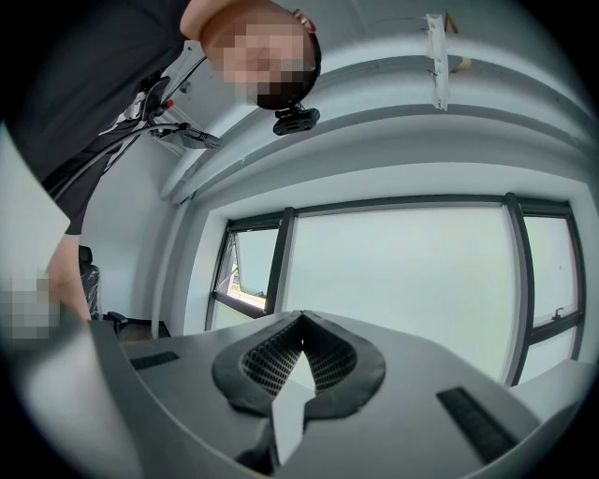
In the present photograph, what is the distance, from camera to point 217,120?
0.614 meters

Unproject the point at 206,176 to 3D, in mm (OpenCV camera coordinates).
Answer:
(-860, -569, 1088)

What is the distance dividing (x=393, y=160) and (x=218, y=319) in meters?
2.038

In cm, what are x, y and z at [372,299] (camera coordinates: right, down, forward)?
(40.8, 35.1, 72.6)

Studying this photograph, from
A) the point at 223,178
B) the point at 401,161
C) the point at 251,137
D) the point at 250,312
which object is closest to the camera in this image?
the point at 401,161

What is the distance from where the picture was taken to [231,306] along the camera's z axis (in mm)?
1173

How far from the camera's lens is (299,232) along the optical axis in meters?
1.127

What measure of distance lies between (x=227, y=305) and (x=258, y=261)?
54.1cm

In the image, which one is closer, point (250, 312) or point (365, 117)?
point (365, 117)

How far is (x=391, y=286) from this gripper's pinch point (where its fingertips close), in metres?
0.812

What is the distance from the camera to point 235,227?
151.7 centimetres

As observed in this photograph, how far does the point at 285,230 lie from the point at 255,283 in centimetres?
78.0

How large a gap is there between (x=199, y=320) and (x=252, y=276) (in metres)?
0.790

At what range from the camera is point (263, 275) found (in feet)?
4.667

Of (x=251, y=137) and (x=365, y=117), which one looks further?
(x=251, y=137)

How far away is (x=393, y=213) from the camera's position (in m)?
0.805

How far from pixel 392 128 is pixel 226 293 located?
2087 mm

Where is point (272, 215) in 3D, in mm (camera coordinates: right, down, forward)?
(-254, -210, 1259)

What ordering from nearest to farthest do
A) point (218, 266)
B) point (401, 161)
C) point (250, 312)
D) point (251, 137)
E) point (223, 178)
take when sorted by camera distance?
point (401, 161) → point (251, 137) → point (250, 312) → point (223, 178) → point (218, 266)

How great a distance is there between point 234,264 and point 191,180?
1.076m

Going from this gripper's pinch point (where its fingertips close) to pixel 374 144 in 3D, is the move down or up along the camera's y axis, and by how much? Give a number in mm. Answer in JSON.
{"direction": "up", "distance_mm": 560}

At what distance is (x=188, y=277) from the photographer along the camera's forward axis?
124.6cm

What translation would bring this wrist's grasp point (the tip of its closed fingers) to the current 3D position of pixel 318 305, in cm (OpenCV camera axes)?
(12.4, 38.6, 76.8)

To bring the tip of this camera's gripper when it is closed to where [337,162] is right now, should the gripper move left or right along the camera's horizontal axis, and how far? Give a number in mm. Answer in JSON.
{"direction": "right", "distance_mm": 209}

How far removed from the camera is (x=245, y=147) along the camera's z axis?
792 millimetres

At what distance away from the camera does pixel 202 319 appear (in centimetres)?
126.2
